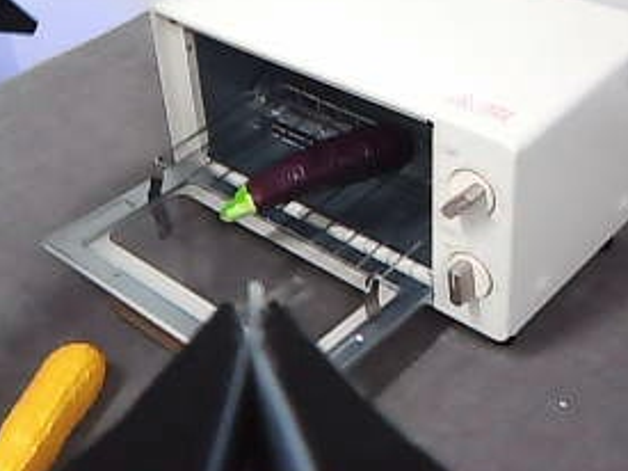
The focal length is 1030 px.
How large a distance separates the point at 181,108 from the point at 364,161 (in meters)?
0.190

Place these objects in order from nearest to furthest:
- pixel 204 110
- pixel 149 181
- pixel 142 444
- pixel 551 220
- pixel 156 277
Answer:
pixel 142 444 → pixel 551 220 → pixel 156 277 → pixel 204 110 → pixel 149 181

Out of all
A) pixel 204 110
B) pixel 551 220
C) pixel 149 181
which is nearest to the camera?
pixel 551 220

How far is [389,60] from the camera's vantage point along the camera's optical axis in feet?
2.464

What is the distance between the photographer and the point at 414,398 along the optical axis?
772 mm

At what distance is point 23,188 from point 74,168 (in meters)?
0.053

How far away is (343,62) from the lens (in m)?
0.754

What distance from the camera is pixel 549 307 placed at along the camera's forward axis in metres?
0.836

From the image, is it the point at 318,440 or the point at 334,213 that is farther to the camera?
the point at 334,213

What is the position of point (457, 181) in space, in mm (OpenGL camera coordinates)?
(98, 37, -710)

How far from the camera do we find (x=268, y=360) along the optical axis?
0.113 m

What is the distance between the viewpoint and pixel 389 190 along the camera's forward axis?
0.866 metres

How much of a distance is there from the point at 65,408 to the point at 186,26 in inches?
12.54

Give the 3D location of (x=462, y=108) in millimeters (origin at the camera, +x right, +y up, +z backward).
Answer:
(100, 86, -695)

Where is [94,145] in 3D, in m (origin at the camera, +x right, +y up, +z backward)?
(-0.224, 0.092, -1.039)

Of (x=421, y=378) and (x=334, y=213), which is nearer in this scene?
(x=421, y=378)

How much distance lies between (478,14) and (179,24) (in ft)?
0.801

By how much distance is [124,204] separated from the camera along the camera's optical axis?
0.938 metres

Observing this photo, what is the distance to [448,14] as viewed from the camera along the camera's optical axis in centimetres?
79.8

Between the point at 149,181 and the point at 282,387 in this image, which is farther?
the point at 149,181

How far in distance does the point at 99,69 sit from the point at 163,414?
1.101 meters

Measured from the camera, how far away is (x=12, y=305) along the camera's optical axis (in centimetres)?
86.5

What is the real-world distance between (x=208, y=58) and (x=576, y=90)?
326 millimetres
